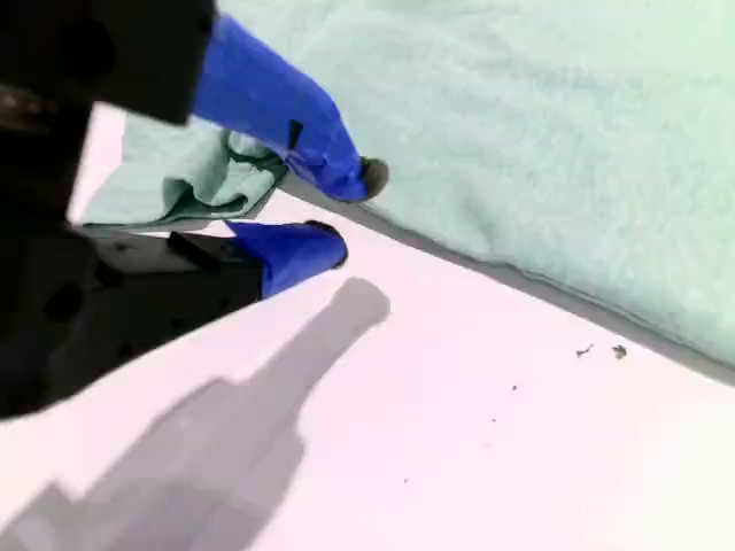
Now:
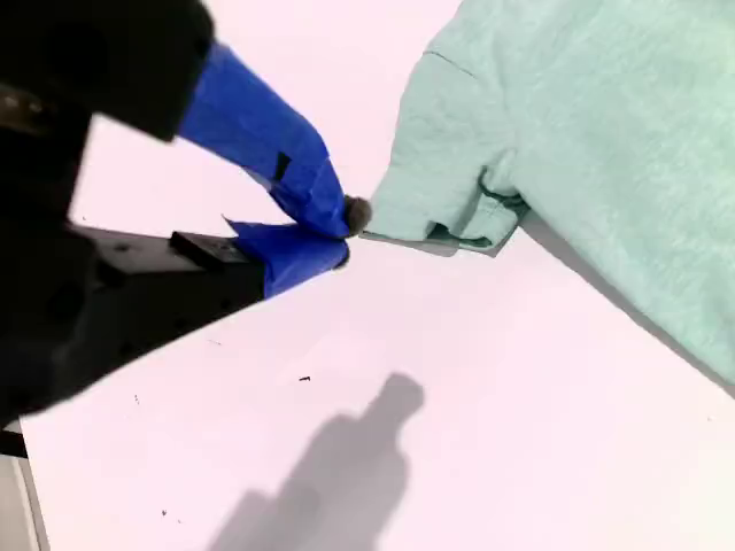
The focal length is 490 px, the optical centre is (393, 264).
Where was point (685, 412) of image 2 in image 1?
[414, 264]
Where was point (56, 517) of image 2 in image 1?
out of view
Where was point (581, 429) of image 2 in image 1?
[337, 294]
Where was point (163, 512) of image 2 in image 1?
out of view
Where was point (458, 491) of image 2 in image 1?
[221, 371]
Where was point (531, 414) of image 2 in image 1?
[297, 295]
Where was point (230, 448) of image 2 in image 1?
out of view
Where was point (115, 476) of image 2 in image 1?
out of view
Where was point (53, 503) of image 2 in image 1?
out of view
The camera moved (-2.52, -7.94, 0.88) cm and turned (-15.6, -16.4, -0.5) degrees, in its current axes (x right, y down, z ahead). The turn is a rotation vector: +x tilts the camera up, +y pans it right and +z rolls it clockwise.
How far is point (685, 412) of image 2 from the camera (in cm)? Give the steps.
In image 1: (414, 264)
Lens distortion: too large to triangulate
Depth by eye ≈ 12.6 cm
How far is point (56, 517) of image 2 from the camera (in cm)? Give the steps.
In image 1: out of view, so can't triangulate
Depth by eye ≈ 22.3 cm
